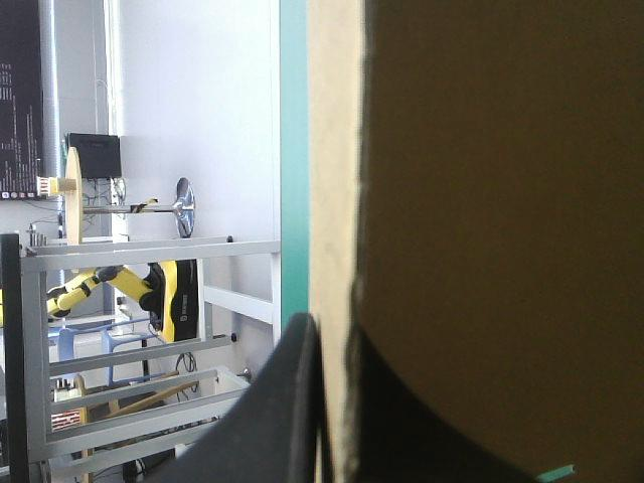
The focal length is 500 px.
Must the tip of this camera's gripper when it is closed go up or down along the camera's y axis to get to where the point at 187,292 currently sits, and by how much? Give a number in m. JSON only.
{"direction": "down", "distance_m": 0.420}

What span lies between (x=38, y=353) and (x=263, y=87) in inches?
57.12

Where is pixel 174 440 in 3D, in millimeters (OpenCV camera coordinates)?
(-468, 730, 1638)

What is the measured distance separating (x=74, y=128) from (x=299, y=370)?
15.662ft

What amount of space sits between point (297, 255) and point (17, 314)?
3.126 feet

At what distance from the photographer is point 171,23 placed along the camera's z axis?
3.233 metres

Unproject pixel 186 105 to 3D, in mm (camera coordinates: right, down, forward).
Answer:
(-799, -680, 3038)

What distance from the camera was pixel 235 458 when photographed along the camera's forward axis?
0.063m

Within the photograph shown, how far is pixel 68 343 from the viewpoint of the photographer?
351.9cm

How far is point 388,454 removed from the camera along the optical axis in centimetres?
6.3

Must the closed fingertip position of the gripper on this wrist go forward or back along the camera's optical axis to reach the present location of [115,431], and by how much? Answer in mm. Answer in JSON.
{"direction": "forward", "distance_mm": 1316}

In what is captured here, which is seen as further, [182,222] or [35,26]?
[35,26]

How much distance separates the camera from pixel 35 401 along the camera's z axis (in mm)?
1221

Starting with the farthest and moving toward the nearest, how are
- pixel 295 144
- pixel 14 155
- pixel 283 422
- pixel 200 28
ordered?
1. pixel 14 155
2. pixel 200 28
3. pixel 295 144
4. pixel 283 422

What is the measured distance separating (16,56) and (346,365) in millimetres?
4962

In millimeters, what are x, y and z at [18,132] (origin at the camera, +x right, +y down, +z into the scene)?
(-2471, -698, 4154)

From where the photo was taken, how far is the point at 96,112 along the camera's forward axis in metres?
4.413

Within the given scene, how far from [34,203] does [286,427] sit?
4.782 m

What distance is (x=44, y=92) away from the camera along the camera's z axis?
13.985 feet

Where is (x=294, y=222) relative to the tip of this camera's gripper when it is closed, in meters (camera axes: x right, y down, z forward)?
(-0.026, -0.025, 0.402)

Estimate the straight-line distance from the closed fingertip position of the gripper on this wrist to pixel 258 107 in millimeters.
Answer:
2271

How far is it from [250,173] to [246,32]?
67.5 centimetres

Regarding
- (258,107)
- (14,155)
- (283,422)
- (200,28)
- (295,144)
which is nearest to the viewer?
(283,422)

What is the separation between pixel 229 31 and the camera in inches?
99.96

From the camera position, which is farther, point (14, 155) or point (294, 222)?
point (14, 155)

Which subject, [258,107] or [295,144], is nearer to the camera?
[295,144]

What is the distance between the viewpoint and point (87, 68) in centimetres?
438.5
